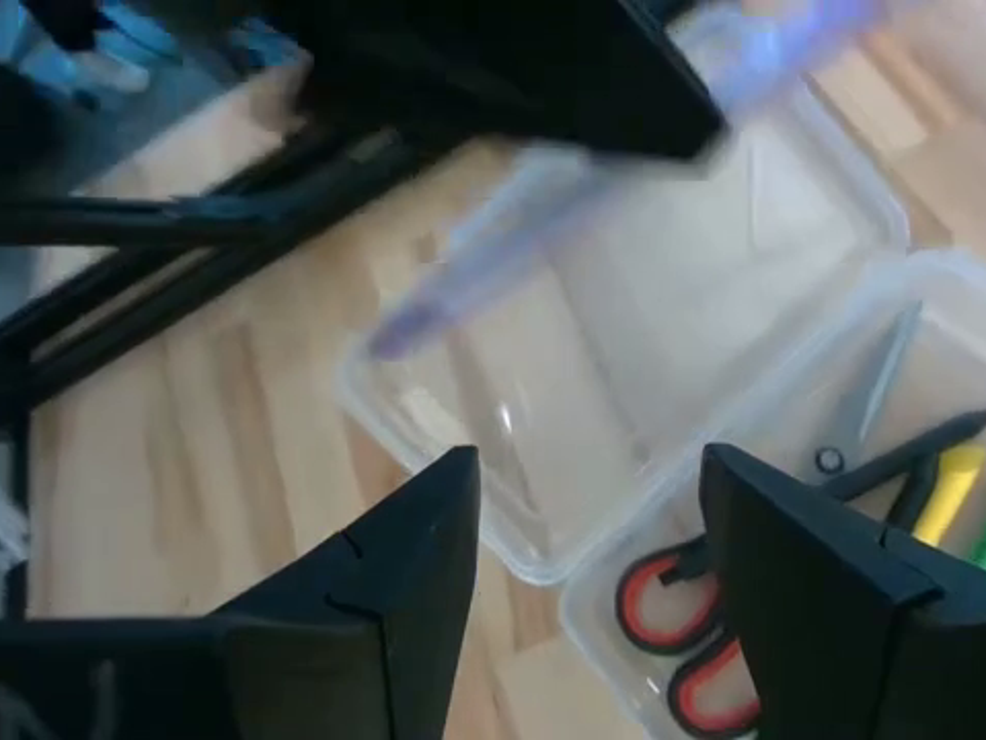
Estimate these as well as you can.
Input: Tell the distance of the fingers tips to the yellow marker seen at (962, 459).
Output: 211 millimetres.
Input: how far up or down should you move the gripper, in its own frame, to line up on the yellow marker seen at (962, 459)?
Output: Down by 66 millimetres.
